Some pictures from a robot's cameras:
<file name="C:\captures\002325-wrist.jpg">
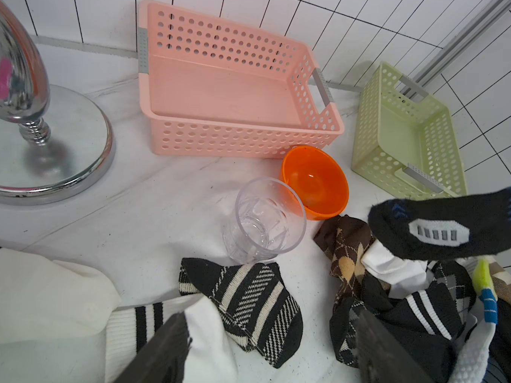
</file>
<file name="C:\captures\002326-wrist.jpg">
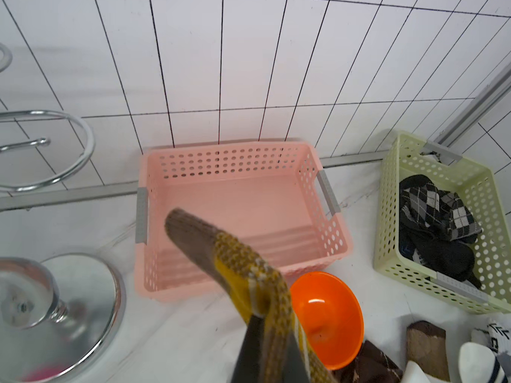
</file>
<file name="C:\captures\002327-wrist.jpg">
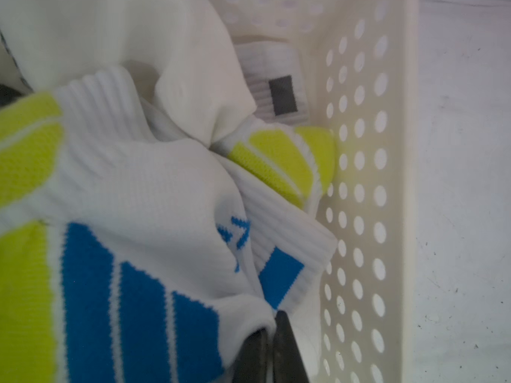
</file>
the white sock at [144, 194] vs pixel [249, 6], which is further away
Pixel [249, 6].
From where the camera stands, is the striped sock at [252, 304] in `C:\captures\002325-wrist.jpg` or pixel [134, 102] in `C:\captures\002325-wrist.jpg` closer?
The striped sock at [252, 304] in `C:\captures\002325-wrist.jpg`.
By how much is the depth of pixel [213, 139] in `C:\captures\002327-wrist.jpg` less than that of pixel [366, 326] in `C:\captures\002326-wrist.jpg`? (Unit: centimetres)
28.5 cm.
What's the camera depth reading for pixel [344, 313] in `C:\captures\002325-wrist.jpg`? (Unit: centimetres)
Approximately 31.9 cm.
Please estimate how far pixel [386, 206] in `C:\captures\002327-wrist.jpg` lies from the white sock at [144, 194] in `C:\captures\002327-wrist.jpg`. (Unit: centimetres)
Approximately 9.4 cm.
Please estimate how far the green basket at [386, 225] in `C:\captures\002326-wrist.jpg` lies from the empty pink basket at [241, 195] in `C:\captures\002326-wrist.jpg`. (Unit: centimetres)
Approximately 26.1 cm.
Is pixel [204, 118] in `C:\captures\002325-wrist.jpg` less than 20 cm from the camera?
No.
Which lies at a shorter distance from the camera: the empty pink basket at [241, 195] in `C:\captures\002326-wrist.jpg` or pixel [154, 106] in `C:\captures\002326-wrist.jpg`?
Pixel [154, 106] in `C:\captures\002326-wrist.jpg`.
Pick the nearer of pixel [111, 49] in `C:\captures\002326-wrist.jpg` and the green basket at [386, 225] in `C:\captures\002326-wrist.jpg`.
Pixel [111, 49] in `C:\captures\002326-wrist.jpg`.
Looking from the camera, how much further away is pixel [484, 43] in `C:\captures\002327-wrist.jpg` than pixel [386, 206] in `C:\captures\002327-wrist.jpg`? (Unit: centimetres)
Approximately 8.0 cm.
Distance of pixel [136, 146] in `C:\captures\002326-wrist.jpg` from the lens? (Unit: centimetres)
Approximately 42.6 cm.
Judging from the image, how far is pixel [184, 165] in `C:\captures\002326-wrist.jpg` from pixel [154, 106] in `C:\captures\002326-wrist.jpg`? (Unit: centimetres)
Approximately 10.3 cm.
